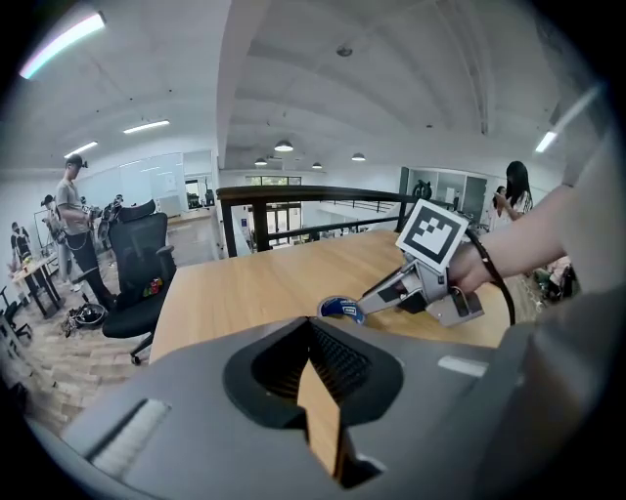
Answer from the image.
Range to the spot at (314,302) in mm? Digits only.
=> 346
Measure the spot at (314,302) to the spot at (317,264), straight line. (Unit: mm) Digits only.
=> 194
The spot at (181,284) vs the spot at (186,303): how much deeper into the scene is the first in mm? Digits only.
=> 63
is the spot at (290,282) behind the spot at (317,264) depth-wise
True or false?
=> False.
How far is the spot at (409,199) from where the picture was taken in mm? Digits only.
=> 1226
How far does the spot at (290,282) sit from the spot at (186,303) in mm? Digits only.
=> 288
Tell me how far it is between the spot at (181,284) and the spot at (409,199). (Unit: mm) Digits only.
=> 1678
